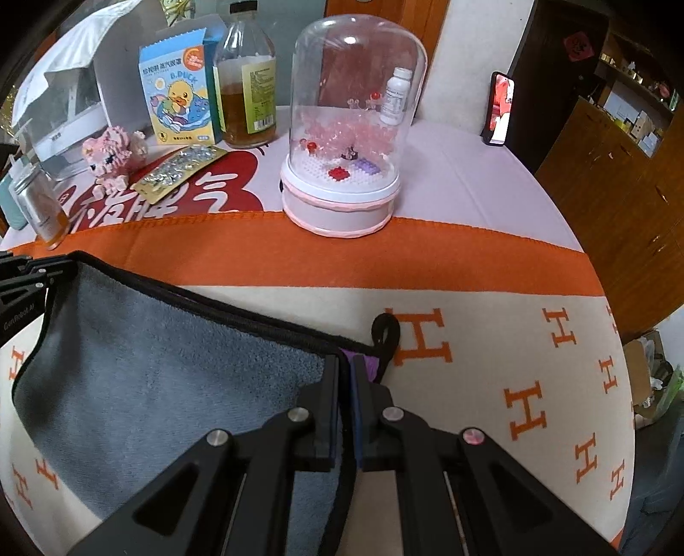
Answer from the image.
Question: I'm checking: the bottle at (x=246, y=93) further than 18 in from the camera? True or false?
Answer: False.

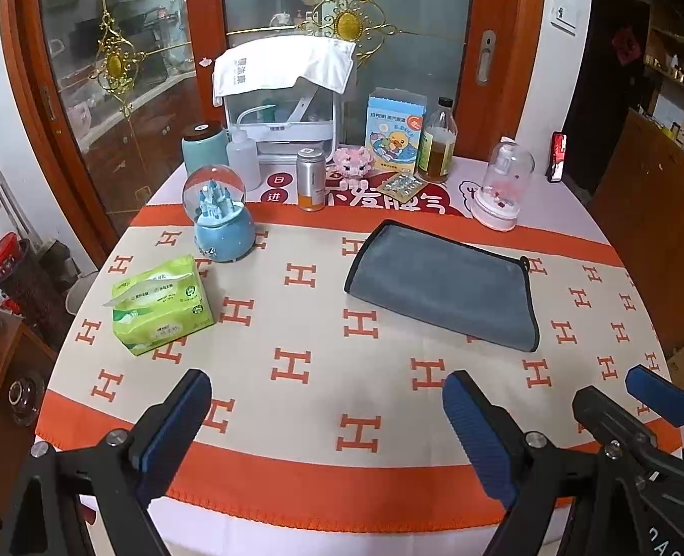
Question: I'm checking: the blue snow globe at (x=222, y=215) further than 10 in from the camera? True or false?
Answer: True.

